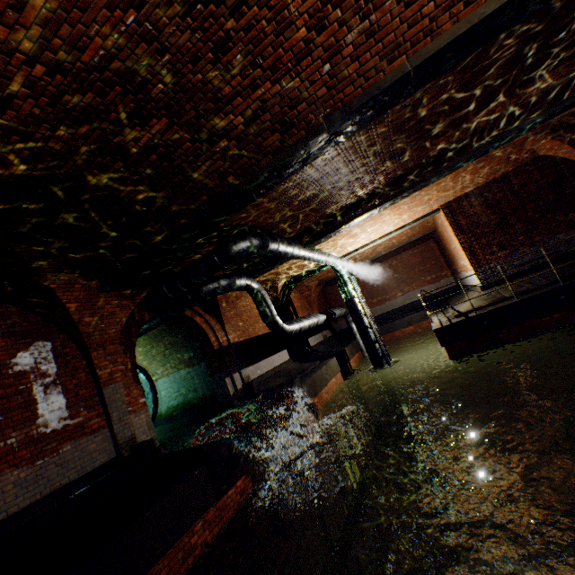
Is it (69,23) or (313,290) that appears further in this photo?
(313,290)

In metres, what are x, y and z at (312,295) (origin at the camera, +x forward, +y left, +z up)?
(20.00, -1.72, -0.53)

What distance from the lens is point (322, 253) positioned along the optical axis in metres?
11.7

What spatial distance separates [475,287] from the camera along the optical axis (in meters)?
12.6

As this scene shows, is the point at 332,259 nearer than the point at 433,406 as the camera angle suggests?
Yes

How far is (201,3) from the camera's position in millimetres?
2635

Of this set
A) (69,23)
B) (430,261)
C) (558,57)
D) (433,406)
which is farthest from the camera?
(430,261)

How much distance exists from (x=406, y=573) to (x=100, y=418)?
8.63 m

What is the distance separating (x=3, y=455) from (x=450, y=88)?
10.4 meters

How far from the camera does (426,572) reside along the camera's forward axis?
7305mm

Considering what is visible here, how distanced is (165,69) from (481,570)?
11832mm

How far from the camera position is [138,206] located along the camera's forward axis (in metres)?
4.81

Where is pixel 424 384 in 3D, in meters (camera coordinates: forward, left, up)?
(19.38, -9.23, -6.51)

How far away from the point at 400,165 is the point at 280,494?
29.9ft

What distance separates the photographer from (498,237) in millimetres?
11523

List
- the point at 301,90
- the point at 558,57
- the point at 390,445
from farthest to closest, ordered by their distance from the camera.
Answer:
the point at 390,445 > the point at 558,57 > the point at 301,90

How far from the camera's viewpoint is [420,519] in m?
9.02

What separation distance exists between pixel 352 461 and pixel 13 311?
11.7m

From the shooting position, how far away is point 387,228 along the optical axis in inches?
512

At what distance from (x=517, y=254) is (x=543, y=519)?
28.1 feet

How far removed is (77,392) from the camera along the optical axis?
254 inches

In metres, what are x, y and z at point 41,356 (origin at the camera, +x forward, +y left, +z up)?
(6.17, 5.27, -1.47)

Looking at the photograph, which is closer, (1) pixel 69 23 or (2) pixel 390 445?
(1) pixel 69 23
